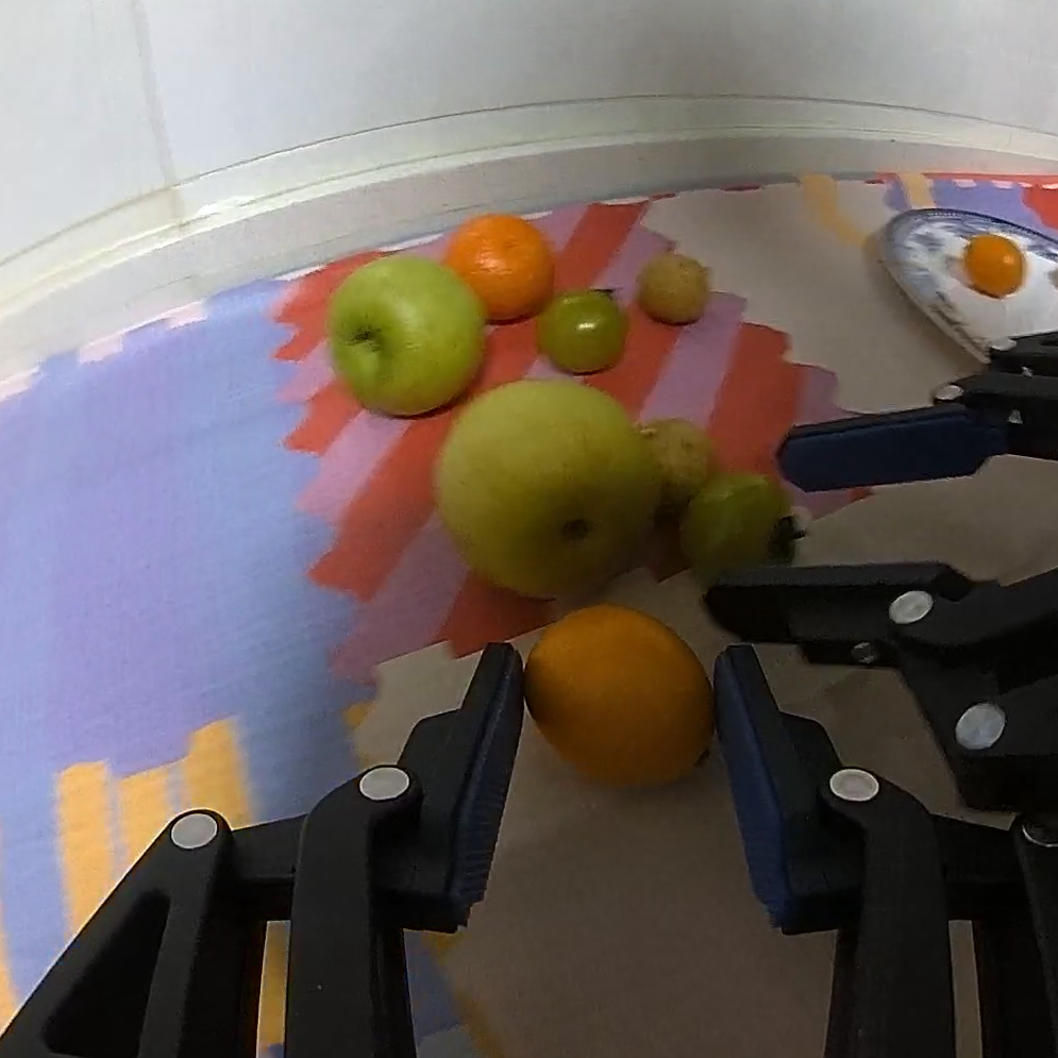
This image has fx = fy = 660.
Q1. Planning a pinch grasp: is the big green apple at <546, 472> narrower than the 1 in finger gap? Reply YES or NO.
A1. NO.

Q2. Could you check which is nearer to the camera, the big green apple at <546, 472> or the orange fruit at <504, 256>?
A2. The big green apple.

